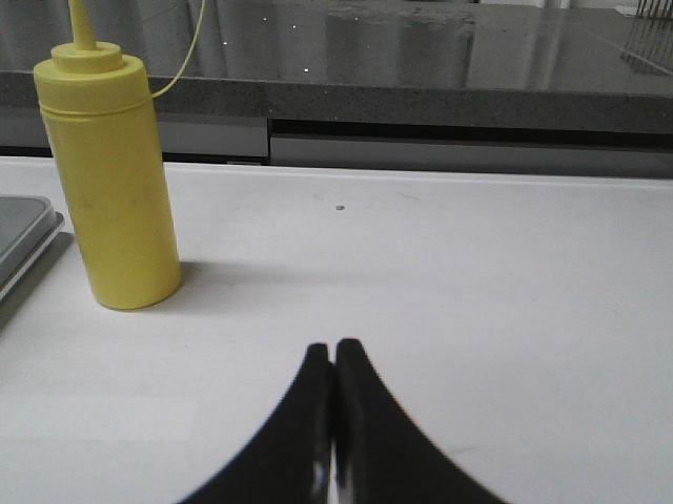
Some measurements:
Q: The bottle near (97, 105) is to the right of the end effector, true? Return a boolean.
A: False
Q: What's the approach distance from the fingertips to the bottle near (97, 105) in millimeters? Just the number.
A: 195
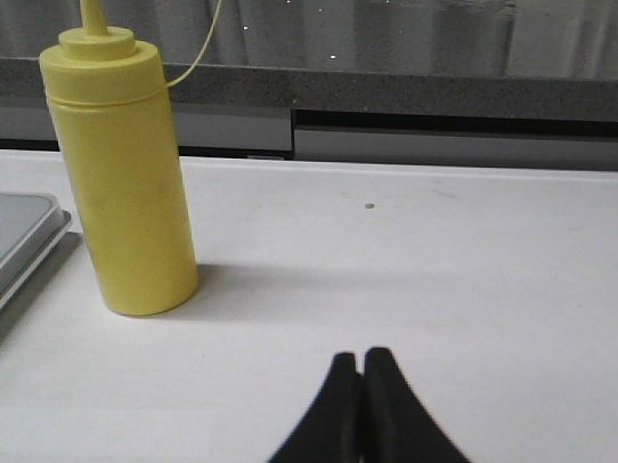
Q: The bottle near (107, 96) is to the right of the end effector, true? Return a boolean.
A: False
Q: What's the approach distance from the fingertips to the bottle near (107, 96) in millimeters? Just the number.
A: 197
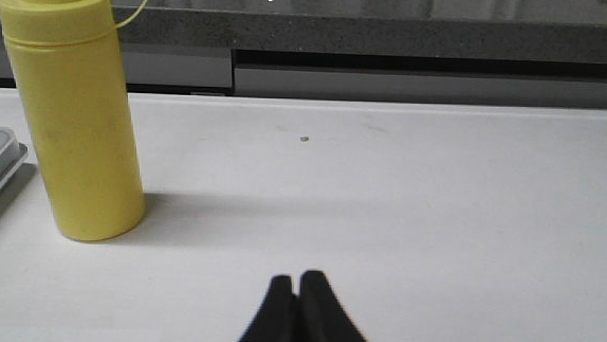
Q: The bottle near (61, 42) is to the right of the end effector, true? Return a boolean.
A: False
Q: What's the approach distance from the fingertips to the bottle near (61, 42) in millimeters? Just the number.
A: 196
